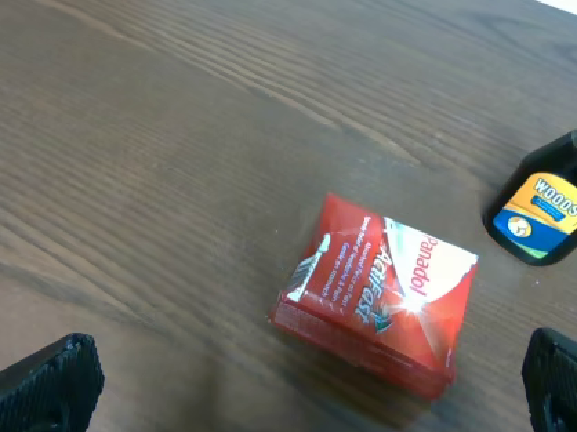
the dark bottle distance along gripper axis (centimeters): 13.9
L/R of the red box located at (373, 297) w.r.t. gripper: right
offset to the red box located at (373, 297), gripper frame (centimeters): 3.3 to the right, 5.8 down, 9.2 forward
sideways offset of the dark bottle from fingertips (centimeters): 13.4 to the right
